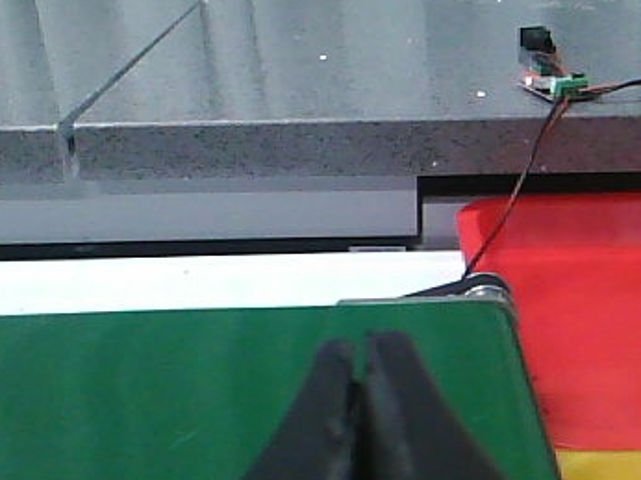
Could you tell me how far apart pixel (89, 258) and pixel (534, 282) really are? Roughly is fine.
Around 298 millimetres, point to point.
Out of pixel (89, 258) and pixel (134, 423), which is closer in?
Pixel (134, 423) is nearer the lens.
Can you tell how far pixel (312, 429) is from the camera? Roughly is fine.
The camera is 90 millimetres from pixel (312, 429).
please estimate depth for pixel (534, 282)
Roughly is fine.
Somewhere near 557 millimetres.
i need the depth for pixel (439, 351)
Roughly is fine.
Maybe 367 millimetres.
